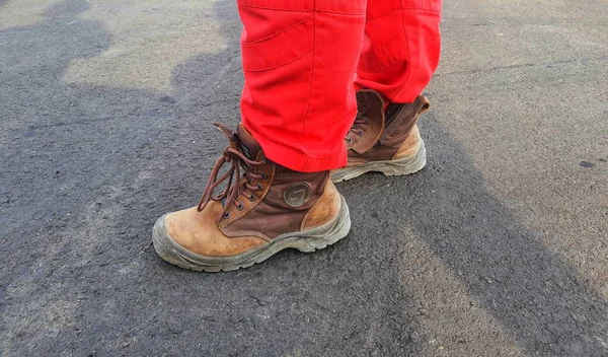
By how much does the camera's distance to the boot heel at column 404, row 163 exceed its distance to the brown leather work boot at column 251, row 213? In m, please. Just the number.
0.220
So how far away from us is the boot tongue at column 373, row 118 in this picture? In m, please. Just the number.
1.320
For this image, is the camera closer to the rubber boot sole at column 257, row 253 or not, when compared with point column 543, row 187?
yes
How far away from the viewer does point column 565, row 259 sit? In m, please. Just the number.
1.176
